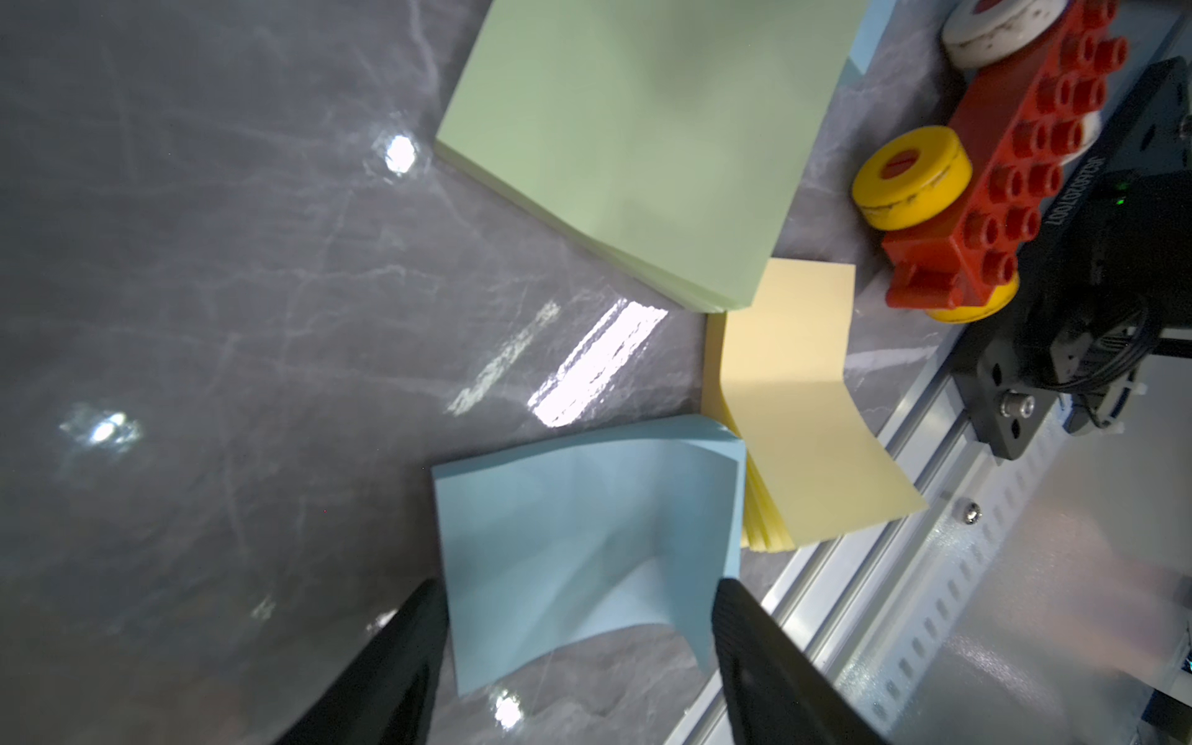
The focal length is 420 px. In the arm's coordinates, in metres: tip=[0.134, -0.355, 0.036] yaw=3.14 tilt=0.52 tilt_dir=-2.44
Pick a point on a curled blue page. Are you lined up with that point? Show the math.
Curled blue page: at (582, 516)
Going straight down, the gripper lands at: (564, 570)
Offset right in the picture ≈ 0.005 m
Offset up in the picture ≈ 0.013 m
Picture right, in the arm's axes = (cos(yaw), sin(yaw)) = (cos(3.14), sin(3.14)) = (-1.000, 0.002)
Picture up, in the arm's axes = (-sin(yaw), cos(yaw)) = (-0.002, -1.000)
Move = offset right · picture right + offset up · picture up = 0.005 · (-1.000, 0.002) + 0.013 · (-0.002, -1.000) = (-0.005, -0.013) m
New position = tip + move = (0.134, -0.355) + (-0.005, -0.013) = (0.129, -0.368) m
Distance to move = √((-0.005)² + (-0.013)²) = 0.014 m
Lined up (within 0.02 m)? 0.014 < 0.02, so yes
